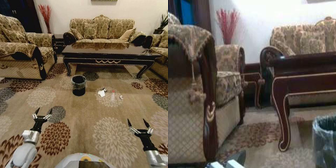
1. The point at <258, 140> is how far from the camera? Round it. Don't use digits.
one hundred forty-three centimetres
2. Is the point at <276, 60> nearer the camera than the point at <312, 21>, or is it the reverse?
the point at <276, 60>
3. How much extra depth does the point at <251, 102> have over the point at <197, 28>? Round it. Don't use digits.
one hundred fifty-three centimetres
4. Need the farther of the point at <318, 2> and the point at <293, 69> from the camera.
the point at <318, 2>
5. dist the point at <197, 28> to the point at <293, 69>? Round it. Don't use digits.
sixty-one centimetres
